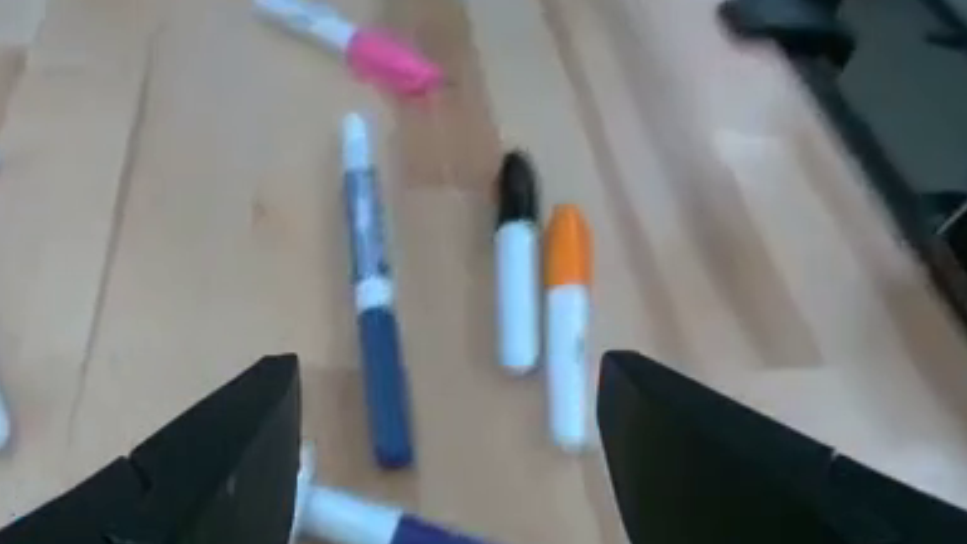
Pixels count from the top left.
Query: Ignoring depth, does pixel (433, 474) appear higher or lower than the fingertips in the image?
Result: lower
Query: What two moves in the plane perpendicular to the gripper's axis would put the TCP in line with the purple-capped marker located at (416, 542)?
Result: left 0.3 cm, down 7.1 cm
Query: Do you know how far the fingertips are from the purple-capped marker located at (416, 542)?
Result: approx. 9.0 cm
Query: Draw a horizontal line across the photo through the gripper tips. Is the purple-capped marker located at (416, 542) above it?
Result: no
